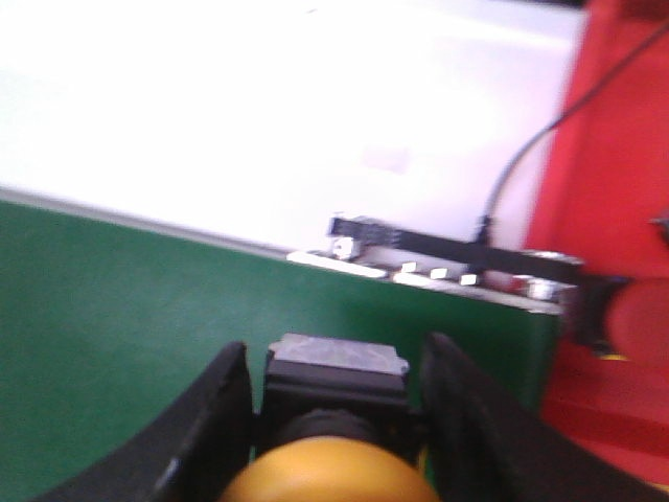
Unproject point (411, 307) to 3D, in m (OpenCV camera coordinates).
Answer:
(0.036, 0.031, 0.229)

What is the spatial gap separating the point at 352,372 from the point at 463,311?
135 mm

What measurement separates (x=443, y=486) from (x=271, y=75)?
0.941ft

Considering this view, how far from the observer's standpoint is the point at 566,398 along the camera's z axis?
28.3 centimetres

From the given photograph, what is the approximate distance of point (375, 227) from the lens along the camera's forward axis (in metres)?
0.254

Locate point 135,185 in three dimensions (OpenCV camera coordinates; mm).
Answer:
(-121, -33, 318)

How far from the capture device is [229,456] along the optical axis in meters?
0.072

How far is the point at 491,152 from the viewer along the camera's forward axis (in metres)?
0.299

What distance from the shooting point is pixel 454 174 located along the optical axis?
0.300 m

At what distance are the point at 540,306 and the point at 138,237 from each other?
0.606 ft

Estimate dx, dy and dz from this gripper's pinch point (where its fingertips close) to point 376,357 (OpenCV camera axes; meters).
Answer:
(0.007, -0.007, -0.008)

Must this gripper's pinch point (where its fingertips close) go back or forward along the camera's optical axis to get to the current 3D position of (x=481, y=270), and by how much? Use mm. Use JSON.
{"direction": "forward", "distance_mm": 117}

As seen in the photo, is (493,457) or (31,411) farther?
(31,411)

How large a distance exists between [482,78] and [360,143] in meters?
0.080

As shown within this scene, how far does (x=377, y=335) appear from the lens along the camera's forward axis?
231mm

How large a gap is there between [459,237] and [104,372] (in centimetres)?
19.9

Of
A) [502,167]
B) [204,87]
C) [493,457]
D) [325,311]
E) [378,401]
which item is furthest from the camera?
[204,87]

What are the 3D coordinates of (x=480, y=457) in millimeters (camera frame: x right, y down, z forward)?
(20, 29, 69)

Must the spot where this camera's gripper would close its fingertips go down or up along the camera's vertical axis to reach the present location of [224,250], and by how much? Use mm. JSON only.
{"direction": "up", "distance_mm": 27}

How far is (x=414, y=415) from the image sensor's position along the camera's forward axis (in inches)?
3.19

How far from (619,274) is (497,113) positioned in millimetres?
112

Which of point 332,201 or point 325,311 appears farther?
point 332,201

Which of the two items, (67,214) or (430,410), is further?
(67,214)

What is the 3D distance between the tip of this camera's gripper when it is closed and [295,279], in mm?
120

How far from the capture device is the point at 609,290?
24.1cm

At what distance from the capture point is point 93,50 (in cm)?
32.5

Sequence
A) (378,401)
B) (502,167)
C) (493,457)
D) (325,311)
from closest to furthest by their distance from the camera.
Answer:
(493,457) → (378,401) → (325,311) → (502,167)
